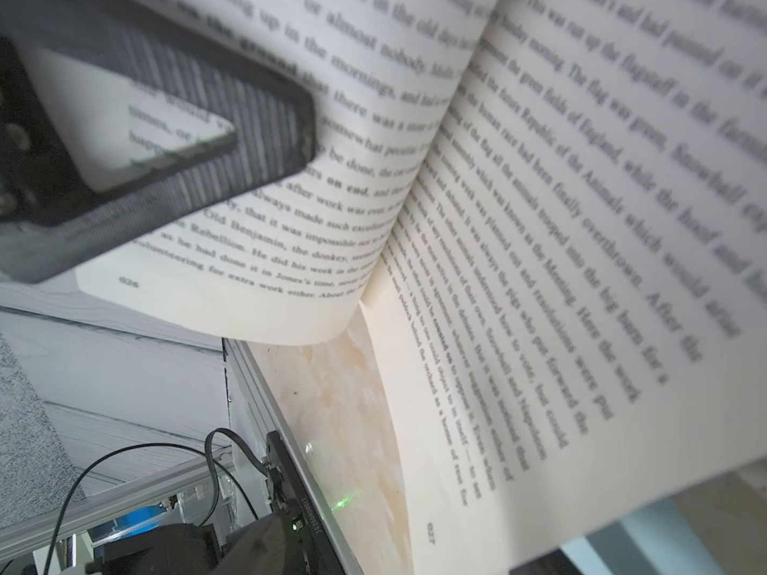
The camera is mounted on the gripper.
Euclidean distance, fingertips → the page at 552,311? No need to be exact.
I'd put it at 3 inches.
